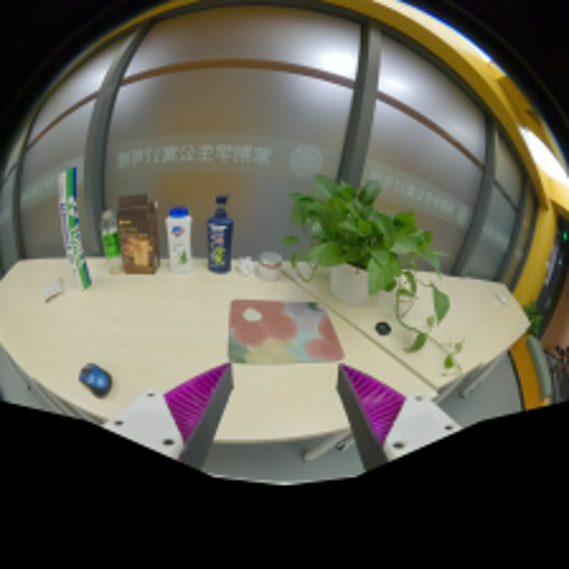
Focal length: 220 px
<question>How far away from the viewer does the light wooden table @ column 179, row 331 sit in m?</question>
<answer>The camera is 0.454 m from the light wooden table @ column 179, row 331.</answer>
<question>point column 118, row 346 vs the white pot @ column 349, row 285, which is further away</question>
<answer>The white pot @ column 349, row 285, I'd say.</answer>
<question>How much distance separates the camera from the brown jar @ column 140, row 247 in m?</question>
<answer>Somewhere near 0.558 m.</answer>
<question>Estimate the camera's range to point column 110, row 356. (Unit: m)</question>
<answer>Maybe 0.340 m.</answer>
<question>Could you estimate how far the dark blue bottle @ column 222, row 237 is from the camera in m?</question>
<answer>Somewhere near 0.616 m.</answer>
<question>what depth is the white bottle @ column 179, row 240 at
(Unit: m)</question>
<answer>I'd say 0.590 m.</answer>
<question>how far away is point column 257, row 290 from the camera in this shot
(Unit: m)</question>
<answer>Somewhere near 0.638 m.</answer>
